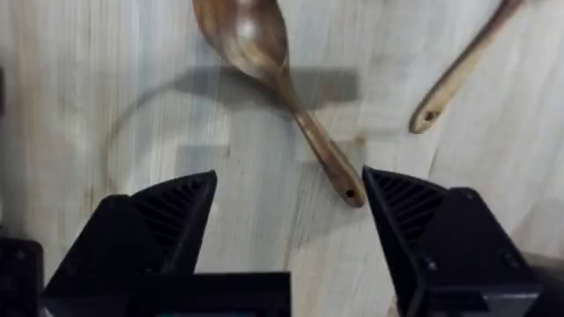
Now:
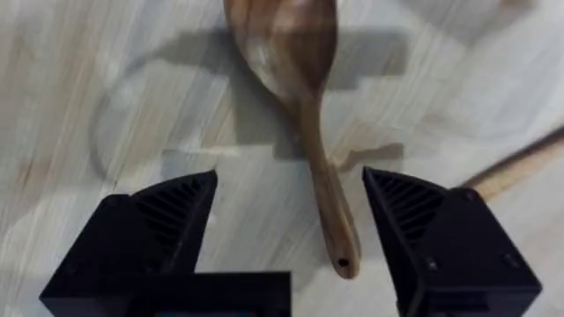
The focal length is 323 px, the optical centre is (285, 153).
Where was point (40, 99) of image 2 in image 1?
[87, 137]
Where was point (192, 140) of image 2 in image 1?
[206, 130]
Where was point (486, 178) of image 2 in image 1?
[435, 92]
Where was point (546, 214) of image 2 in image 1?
[496, 106]
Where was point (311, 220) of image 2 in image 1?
[315, 169]
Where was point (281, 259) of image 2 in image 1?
[302, 210]
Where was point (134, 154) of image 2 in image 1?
[165, 159]
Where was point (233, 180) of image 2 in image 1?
[245, 155]
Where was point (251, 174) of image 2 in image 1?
[257, 147]
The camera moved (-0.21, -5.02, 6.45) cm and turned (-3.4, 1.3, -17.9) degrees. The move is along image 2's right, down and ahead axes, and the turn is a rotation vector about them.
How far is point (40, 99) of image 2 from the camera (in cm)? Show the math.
Match in image 1: (87, 137)
Lens distortion: small
Corrected for the turn = (87, 137) rotated by (3.4, -1.3, 17.9) degrees = (93, 55)
Shift in x = 93 - 40 = 53 px
Pixels from centre = 93 - 285 = -192 px
Depth = (focal length * move right - pixels from centre * move ahead) / shift = (323 * (-0.21) - (-192) * 6.45) / 53 = (-67.83 - (-1238.4)) / 53 = 1170.57 / 53 = 22.1 cm
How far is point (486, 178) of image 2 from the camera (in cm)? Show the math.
Match in image 1: (435, 92)
Lens distortion: small
Corrected for the turn = (435, 92) rotated by (3.4, -1.3, 17.9) degrees = (442, 121)
Shift in y = 121 - 178 = -57 px
Pixels from centre = 121 - 153 = -32 px
Depth = (focal length * move down - pixels from centre * move ahead) / shift = (323 * (-5.02) - (-32) * 6.45) / (-57) = (-1621.46 - (-206.4)) / (-57) = -1415.06 / (-57) = 24.8 cm
